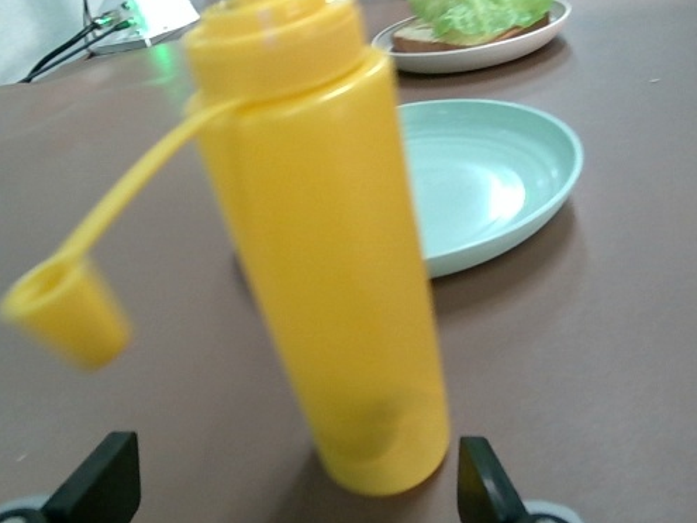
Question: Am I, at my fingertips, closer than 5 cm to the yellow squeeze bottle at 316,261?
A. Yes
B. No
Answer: B

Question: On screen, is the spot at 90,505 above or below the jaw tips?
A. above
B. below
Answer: B

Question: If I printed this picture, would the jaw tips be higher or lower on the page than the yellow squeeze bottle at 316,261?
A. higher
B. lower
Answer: B

